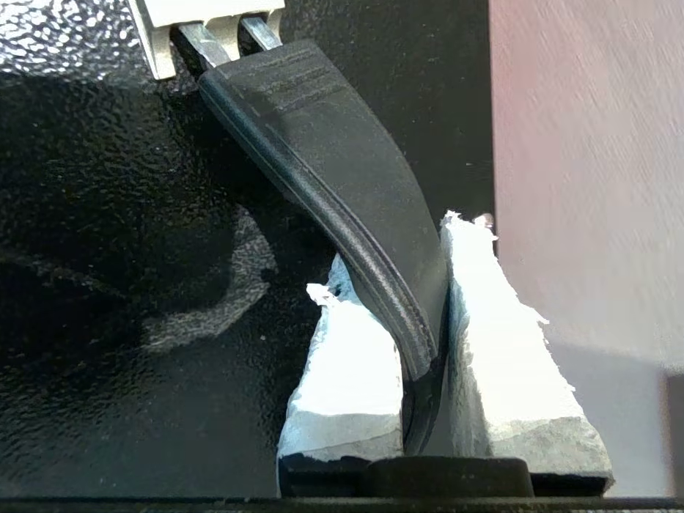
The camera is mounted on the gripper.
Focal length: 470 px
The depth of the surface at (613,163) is 28.0 centimetres.
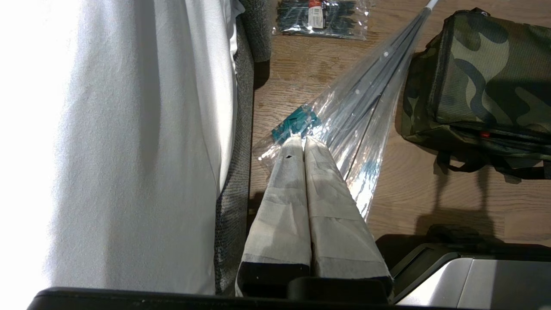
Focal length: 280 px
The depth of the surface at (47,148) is 9.4 centimetres.
